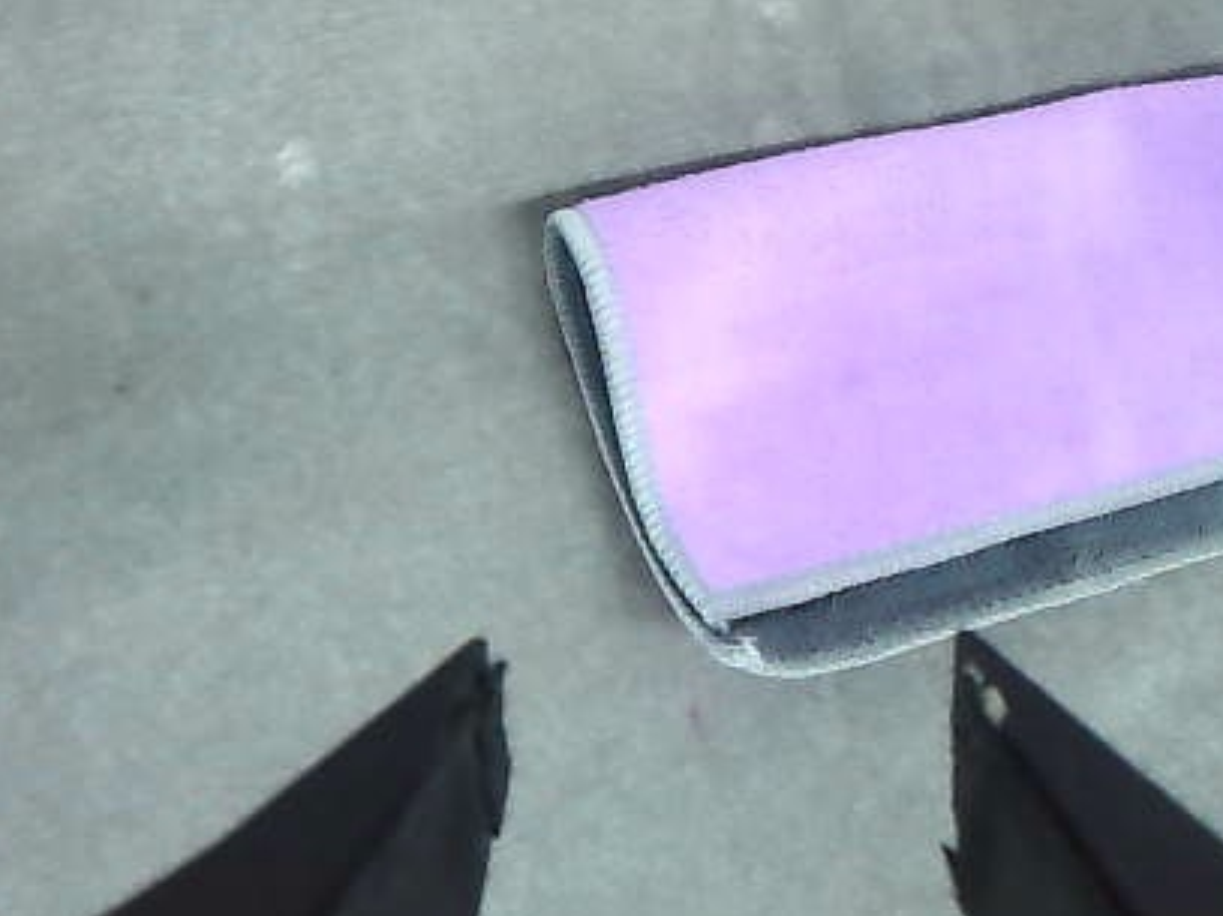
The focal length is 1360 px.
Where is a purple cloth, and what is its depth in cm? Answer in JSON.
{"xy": [902, 340], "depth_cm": 33.0}
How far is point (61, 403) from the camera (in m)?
0.282
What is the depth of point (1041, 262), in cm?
34.6
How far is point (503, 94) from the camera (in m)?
0.324
